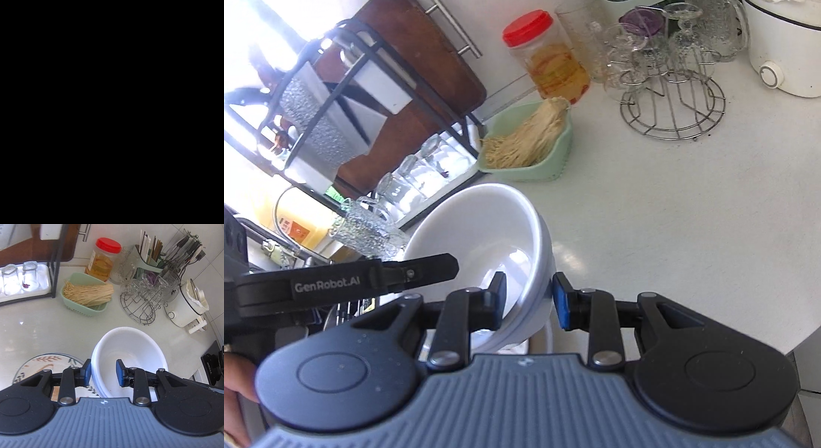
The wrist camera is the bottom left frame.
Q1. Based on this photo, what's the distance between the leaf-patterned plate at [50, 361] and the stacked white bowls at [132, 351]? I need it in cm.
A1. 17.0 centimetres

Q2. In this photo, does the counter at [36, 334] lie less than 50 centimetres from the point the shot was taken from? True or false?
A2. True

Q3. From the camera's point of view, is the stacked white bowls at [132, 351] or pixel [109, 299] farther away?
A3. Pixel [109, 299]

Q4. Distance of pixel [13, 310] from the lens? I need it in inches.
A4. 11.2 inches

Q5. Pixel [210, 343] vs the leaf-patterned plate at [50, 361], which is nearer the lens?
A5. The leaf-patterned plate at [50, 361]

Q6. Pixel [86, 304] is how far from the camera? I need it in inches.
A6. 14.2 inches

